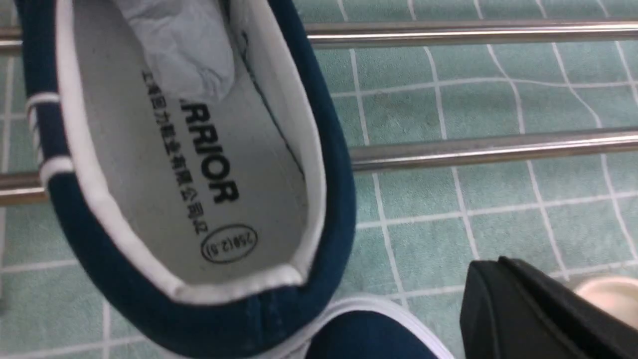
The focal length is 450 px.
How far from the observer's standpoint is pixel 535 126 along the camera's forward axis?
0.289 meters

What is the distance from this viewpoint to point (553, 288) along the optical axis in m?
0.101

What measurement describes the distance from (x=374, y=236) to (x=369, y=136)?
0.199 ft

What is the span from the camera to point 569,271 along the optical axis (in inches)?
10.20

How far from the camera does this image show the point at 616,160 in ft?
0.941

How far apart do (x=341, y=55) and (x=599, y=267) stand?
0.200 m

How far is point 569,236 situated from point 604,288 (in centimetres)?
3.4

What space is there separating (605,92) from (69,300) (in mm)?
346

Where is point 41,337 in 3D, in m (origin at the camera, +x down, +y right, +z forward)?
(0.074, -0.135, 0.218)

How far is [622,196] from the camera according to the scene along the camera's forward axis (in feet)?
0.916

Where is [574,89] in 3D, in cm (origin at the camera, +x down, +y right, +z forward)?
(-6.4, 16.8, 30.1)

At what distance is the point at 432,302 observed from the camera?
24.4 cm

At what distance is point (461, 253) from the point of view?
25.5 cm

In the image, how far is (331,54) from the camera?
289mm

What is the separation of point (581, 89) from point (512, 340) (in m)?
0.271

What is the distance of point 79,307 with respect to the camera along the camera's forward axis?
22.4 centimetres

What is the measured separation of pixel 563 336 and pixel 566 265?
19.7 cm

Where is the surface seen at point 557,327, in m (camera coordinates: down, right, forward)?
(0.028, 0.047, 0.090)
